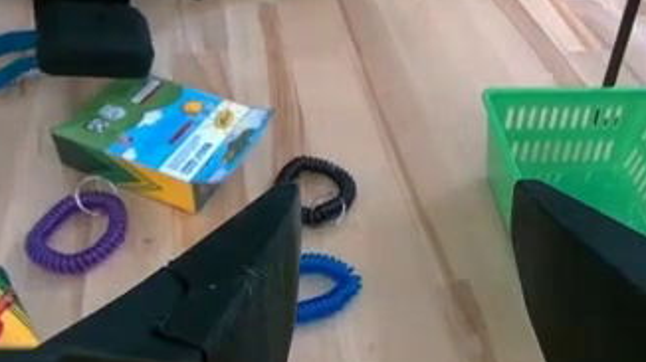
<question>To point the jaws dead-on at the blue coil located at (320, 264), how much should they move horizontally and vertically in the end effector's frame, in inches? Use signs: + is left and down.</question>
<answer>(1.3, 5.5)</answer>
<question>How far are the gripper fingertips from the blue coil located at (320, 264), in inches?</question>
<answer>9.5</answer>
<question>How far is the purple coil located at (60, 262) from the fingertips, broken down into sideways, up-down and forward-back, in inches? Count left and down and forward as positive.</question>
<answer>(6.5, 5.3, 7.3)</answer>
